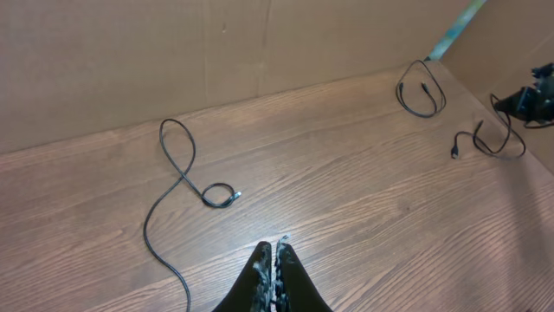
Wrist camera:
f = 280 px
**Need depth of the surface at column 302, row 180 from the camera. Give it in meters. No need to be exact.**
The depth is 0.68 m.

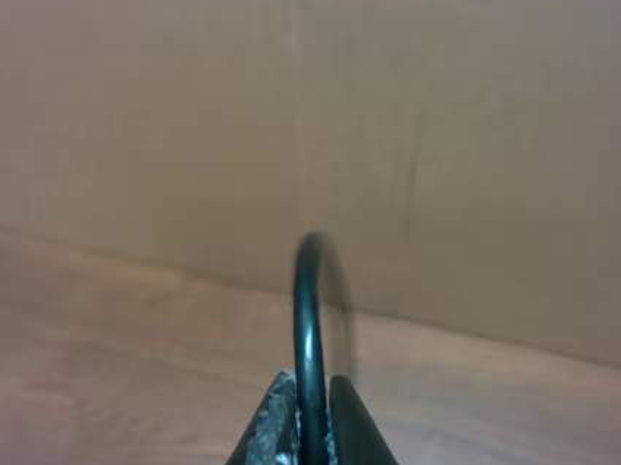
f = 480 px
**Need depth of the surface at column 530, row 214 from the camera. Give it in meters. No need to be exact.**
The depth is 0.54 m.

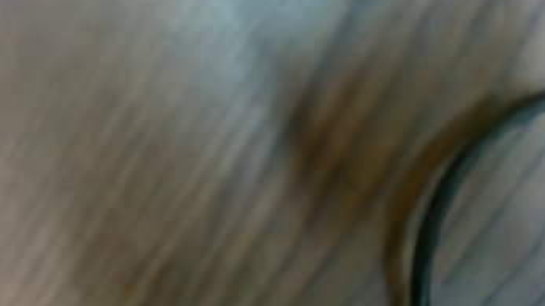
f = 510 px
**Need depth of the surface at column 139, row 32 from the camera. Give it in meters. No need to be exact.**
The depth is 0.13 m.

